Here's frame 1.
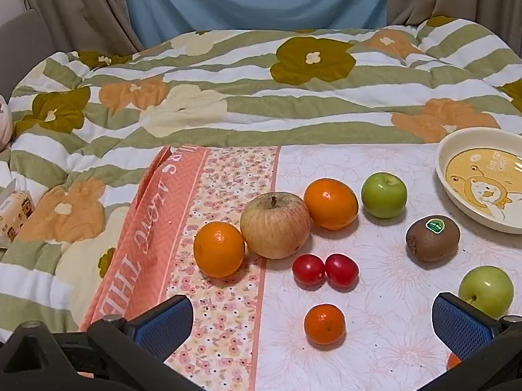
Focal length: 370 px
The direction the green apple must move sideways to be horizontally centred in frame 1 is left.
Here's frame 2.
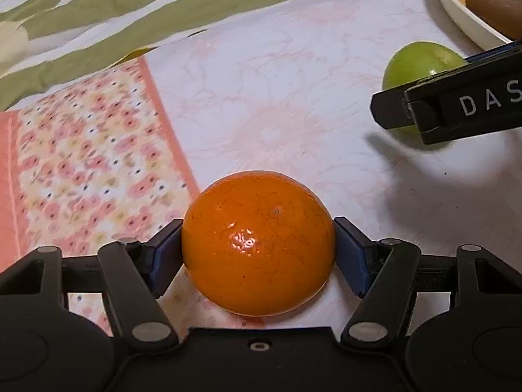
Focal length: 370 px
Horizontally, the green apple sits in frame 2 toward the right.
